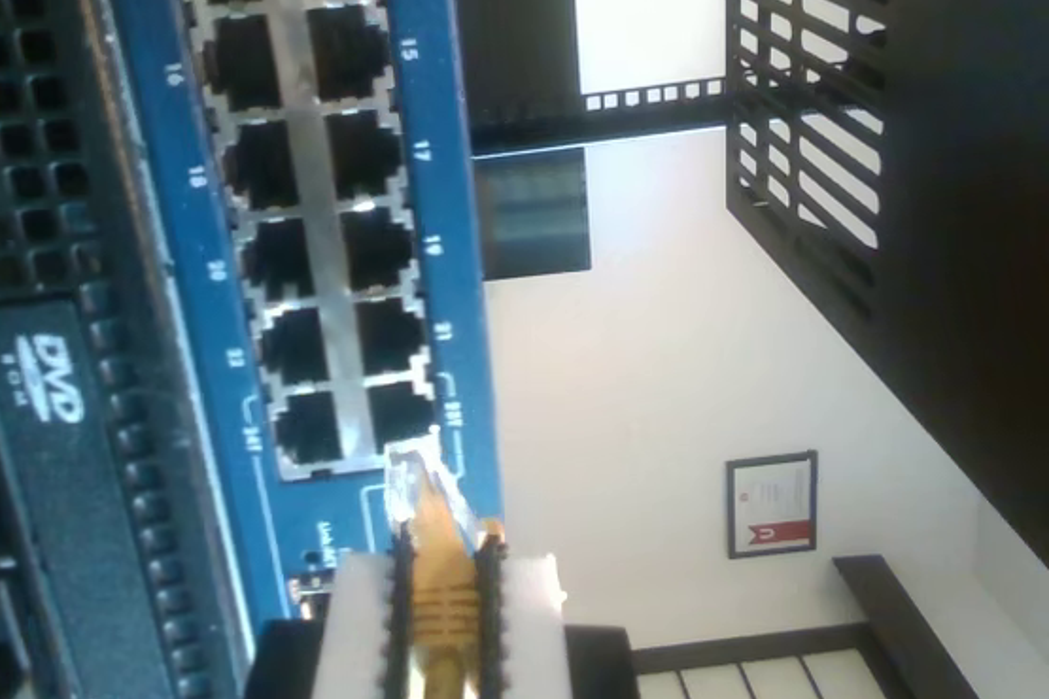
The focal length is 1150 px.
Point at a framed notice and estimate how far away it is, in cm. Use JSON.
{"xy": [770, 492], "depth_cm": 399.7}
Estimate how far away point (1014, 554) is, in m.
3.806
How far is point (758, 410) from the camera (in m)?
3.595
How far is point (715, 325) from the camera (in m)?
3.434
